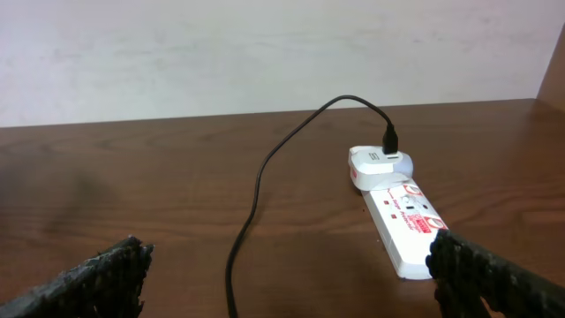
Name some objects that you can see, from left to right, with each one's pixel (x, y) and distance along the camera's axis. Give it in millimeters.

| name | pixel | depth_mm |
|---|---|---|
| black USB cable | [390, 140] | 330 |
| white power strip | [407, 224] | 282 |

